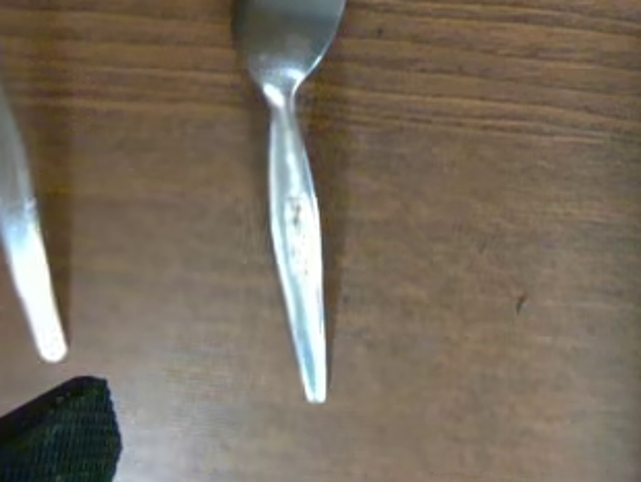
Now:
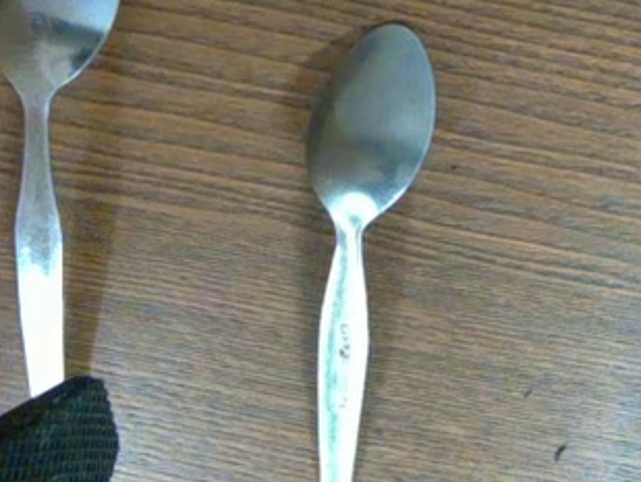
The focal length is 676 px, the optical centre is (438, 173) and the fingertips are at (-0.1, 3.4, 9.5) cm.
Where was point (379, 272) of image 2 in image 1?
[325, 144]
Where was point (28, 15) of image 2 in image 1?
out of view
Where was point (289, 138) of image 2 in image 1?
[219, 22]
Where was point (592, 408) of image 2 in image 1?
[546, 257]
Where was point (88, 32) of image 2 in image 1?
out of view
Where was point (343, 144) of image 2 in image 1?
[266, 22]
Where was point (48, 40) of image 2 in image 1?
out of view
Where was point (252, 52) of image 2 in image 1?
out of view
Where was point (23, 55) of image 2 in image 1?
out of view
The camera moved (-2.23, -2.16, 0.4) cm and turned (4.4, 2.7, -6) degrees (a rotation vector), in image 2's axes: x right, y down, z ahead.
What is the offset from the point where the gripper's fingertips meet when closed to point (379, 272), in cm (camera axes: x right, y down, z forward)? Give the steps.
In image 1: (325, 144)
Lens distortion: small
With the camera's turn undone = (325, 144) rotated by (-4.4, -2.7, 6) degrees = (293, 182)
Shift in y = 182 - 272 = -90 px
Pixels from centre = 182 - 173 = 9 px
Depth = (focal length × move down - pixels from centre × move ahead) / shift = (676 × (-2.16) - 9 × 0.4) / (-90) = (-1460.16 - 3.6) / (-90) = -1463.76 / (-90) = 16.3 cm
Right of the camera = (x - centre x) × depth / focal length = (379 - 438) × 16.3 / 676 = -1.4 cm
Down from the camera = (y - centre y) × depth / focal length = (272 - 173) × 16.3 / 676 = 2.4 cm
Offset = (right, down, depth) - fingertips = (-1.4, 2.4, 16.3) - (-0.1, 3.4, 9.5) = (-1.3, -1.0, 6.8) cm
Between the fingers? no
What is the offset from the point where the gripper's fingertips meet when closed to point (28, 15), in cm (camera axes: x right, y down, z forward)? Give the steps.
In image 1: out of view, so can't triangulate
Estimated depth ≈ 14.7 cm
Right of the camera = (x - centre x) × depth / focal length = (28 - 438) × 14.7 / 676 = -8.9 cm
Down from the camera = (y - centre y) × depth / focal length = (15 - 173) × 14.7 / 676 = -3.4 cm
Offset = (right, down, depth) - fingertips = (-8.9, -3.4, 14.7) - (-0.1, 3.4, 9.5) = (-8.8, -6.8, 5.2) cm
Between the fingers? no
